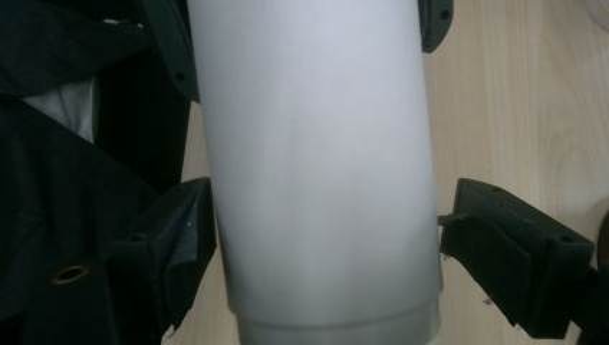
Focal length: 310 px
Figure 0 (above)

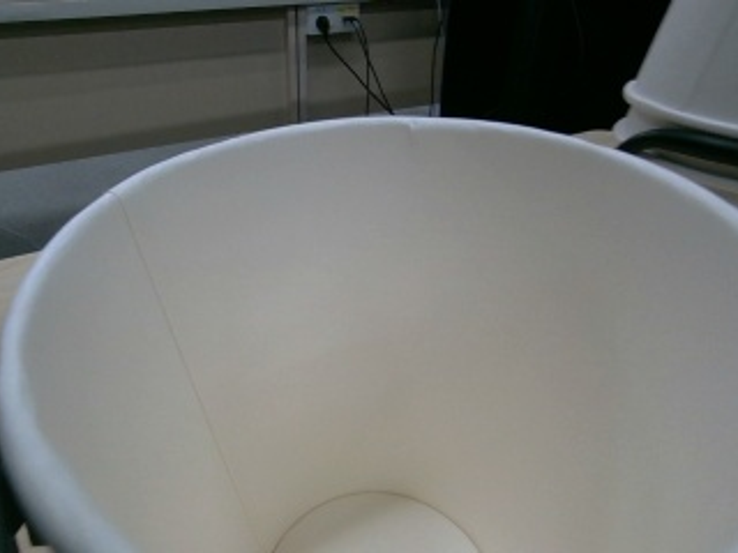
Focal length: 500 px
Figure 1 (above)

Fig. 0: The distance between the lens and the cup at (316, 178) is 6.5 cm.
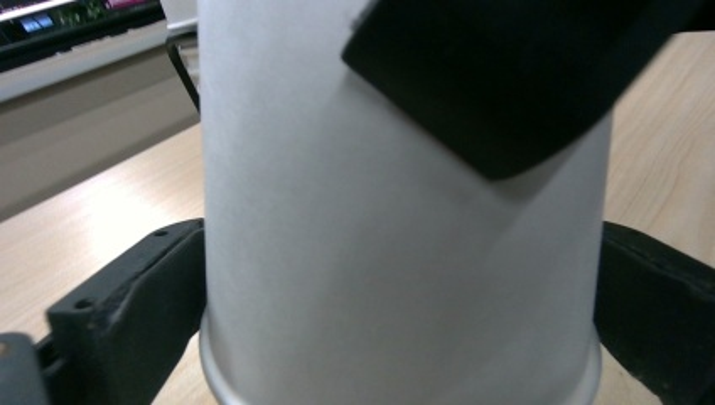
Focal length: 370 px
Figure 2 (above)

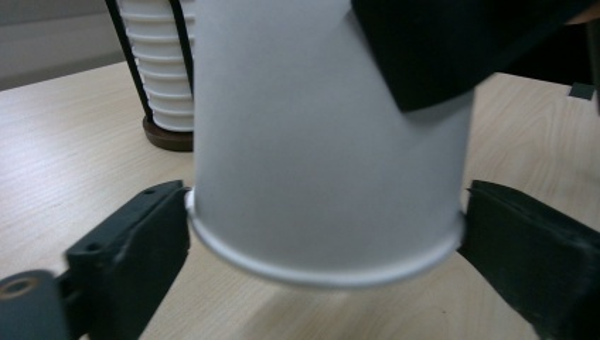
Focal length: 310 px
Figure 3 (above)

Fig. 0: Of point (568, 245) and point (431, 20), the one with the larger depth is point (431, 20).
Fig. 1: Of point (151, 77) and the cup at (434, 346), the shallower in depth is the cup at (434, 346).
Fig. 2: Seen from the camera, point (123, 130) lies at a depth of 139.2 cm.
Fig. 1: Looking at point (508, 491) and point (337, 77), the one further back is point (337, 77).
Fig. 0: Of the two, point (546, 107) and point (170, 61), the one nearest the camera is point (170, 61).
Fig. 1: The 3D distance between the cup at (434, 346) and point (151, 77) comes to 138.3 cm.
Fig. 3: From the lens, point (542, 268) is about 6.7 cm away.
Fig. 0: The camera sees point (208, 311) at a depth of 15.6 cm.
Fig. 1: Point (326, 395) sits 16.0 cm from the camera.
